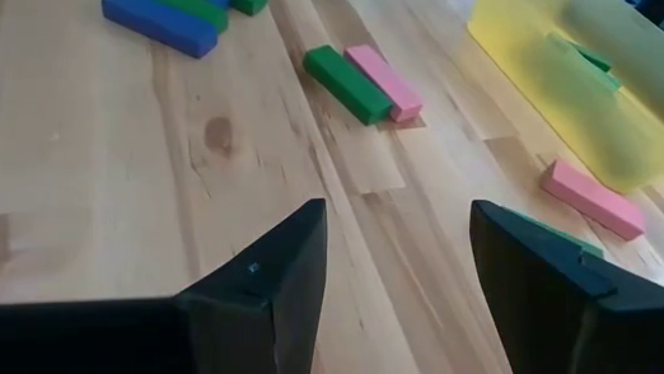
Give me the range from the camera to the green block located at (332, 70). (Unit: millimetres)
About 311 millimetres

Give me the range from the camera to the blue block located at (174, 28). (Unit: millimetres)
About 287 millimetres

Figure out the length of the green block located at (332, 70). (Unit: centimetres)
About 7.7 centimetres

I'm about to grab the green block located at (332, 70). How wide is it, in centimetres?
About 2.6 centimetres

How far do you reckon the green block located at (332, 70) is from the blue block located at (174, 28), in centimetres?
About 11.4 centimetres

